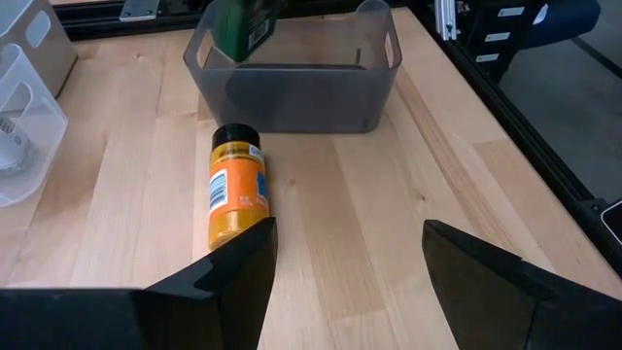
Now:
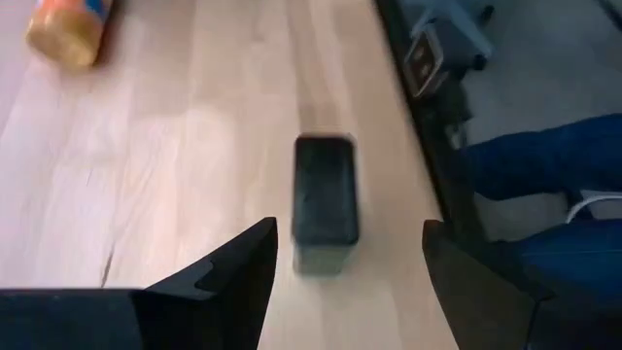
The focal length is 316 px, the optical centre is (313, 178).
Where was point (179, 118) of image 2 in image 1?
[380, 312]
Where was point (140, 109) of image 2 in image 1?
[332, 305]
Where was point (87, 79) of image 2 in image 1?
hidden
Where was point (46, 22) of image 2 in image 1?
[232, 229]
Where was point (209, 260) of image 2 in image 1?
on the gripper
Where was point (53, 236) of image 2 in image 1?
out of view
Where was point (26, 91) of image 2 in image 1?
hidden
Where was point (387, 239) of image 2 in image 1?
out of view
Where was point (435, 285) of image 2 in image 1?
on the gripper
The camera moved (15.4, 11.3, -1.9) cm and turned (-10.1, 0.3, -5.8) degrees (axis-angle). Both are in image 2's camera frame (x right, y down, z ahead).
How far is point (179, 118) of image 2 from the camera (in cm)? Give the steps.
Same point in image 1: (380, 312)
Lens distortion: small
Corrected for the turn = (380, 312) rotated by (10.1, -0.3, 5.8) degrees = (364, 256)
Parallax in x = 364 - 179 = 185 px
Pixels from centre = 364 - 313 = 51 px
Depth = (focal length * move right - pixels from centre * move ahead) / parallax = (316 * 15.4 - 51 * (-1.9)) / 185 = (4866.4 - (-96.9)) / 185 = 4963.3 / 185 = 26.8 cm
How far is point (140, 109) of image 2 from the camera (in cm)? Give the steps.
Same point in image 1: (332, 305)
Lens distortion: small
Corrected for the turn = (332, 305) rotated by (10.1, -0.3, 5.8) degrees = (320, 245)
Parallax in x = 320 - 140 = 180 px
Pixels from centre = 320 - 313 = 7 px
Depth = (focal length * move right - pixels from centre * move ahead) / parallax = (316 * 15.4 - 7 * (-1.9)) / 180 = (4866.4 - (-13.3)) / 180 = 4879.7 / 180 = 27.1 cm
